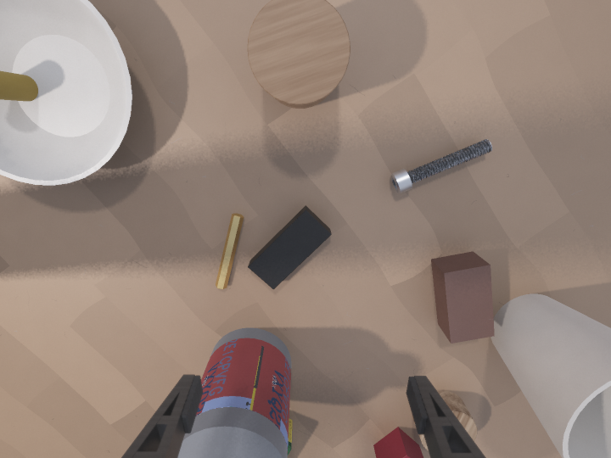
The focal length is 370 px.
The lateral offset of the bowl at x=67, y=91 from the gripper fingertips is 159 millimetres left.
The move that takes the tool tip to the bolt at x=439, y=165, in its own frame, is 93 millimetres right, 32 millimetres up and 158 millimetres forward.
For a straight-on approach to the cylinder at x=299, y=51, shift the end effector 3 millimetres left and 103 millimetres up.
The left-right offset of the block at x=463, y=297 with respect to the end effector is 114 millimetres right.
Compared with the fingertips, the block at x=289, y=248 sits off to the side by 11 millimetres left.
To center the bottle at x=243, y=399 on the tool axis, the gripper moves 38 millimetres left and 90 millimetres down.
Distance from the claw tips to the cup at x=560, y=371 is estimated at 179 millimetres.
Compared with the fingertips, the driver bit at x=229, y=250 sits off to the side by 57 millimetres left.
